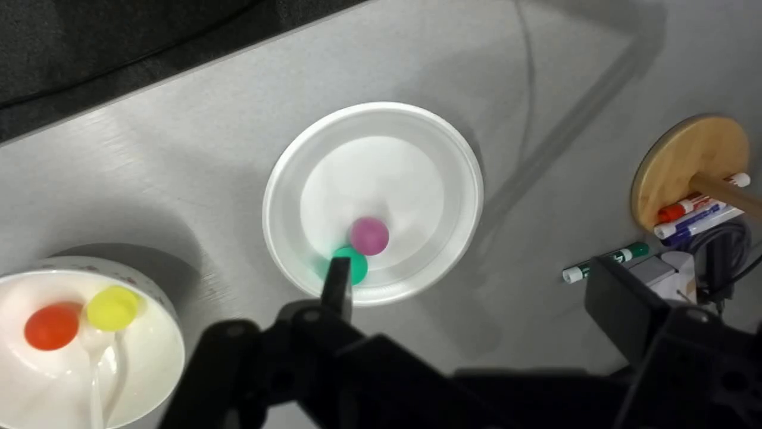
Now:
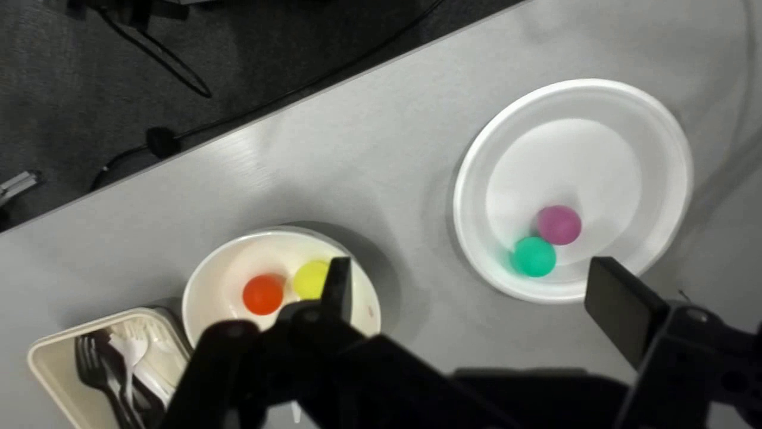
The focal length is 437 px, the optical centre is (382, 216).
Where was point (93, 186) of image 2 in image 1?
out of view
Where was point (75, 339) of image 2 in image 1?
out of view
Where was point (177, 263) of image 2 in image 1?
out of view
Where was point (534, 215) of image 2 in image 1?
[349, 226]
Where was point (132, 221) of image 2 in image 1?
out of view
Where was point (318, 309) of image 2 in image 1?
on the gripper
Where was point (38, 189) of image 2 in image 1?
out of view
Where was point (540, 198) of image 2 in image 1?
[354, 209]
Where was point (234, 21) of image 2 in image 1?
out of view
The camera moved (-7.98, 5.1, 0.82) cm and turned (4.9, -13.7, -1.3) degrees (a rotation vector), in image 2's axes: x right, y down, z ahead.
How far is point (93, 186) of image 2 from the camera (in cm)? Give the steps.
In image 1: out of view, so can't triangulate
Estimated depth ≈ 119.8 cm
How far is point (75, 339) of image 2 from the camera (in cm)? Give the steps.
In image 1: out of view, so can't triangulate
Estimated depth ≈ 46.3 cm
